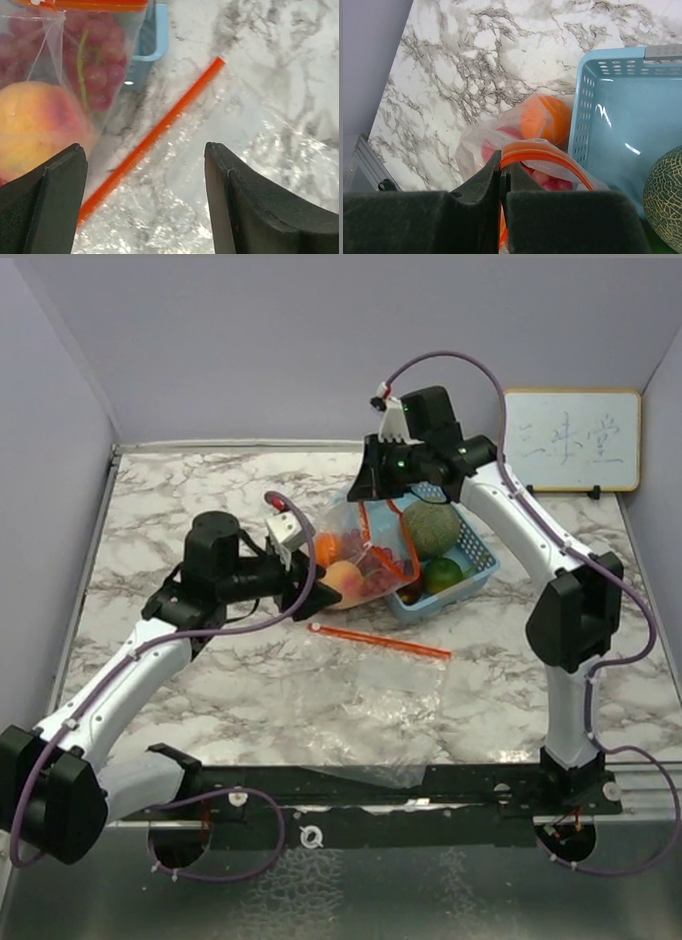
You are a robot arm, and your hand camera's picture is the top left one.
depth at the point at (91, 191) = 348 mm
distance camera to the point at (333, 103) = 442 mm
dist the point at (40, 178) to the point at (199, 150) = 292 mm
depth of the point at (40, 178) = 102 mm
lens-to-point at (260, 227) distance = 72 mm
